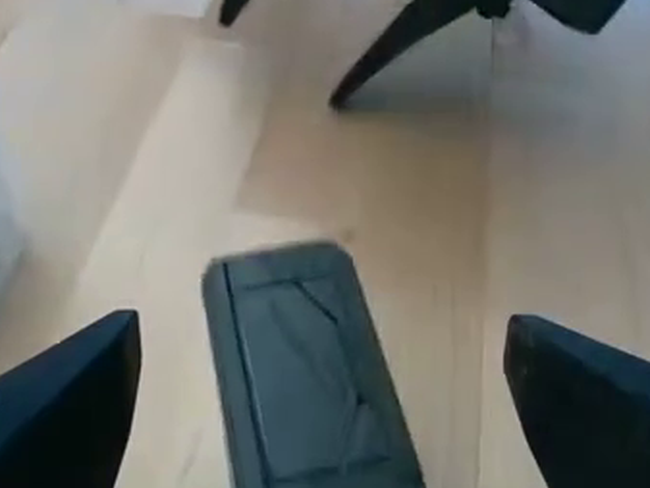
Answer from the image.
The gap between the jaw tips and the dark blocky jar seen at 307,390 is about 0.008 meters.
